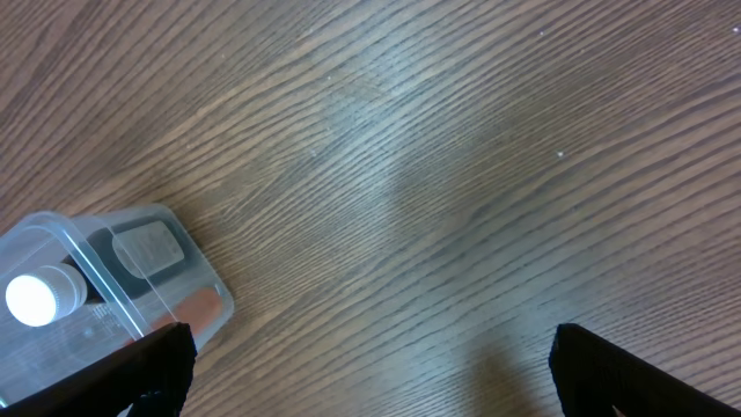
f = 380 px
Query: How deep is the white cap at (48, 291) relative to the fingertips, in the gripper's pointing direction? Reply in plain English.
Result: 8.8 cm along the approach axis.
Query: The white cap at (48, 291) sits on which side of the fingers, left or right? Reply in plain English.
Result: It's left for the white cap at (48, 291).
